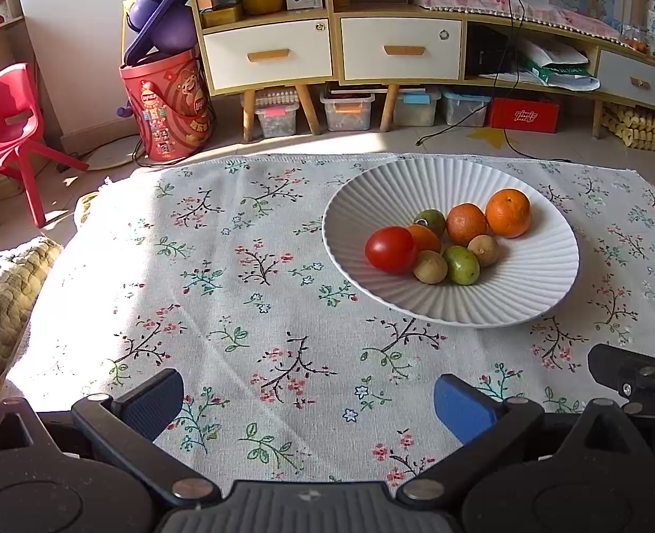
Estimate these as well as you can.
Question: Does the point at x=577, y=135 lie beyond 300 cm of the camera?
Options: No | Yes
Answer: No

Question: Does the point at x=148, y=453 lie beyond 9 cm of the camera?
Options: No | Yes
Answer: No

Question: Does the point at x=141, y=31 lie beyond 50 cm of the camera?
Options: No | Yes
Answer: Yes

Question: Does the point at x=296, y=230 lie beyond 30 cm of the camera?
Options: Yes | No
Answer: Yes

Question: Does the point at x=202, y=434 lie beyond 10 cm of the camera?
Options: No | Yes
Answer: Yes

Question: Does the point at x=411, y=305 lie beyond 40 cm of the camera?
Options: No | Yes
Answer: No

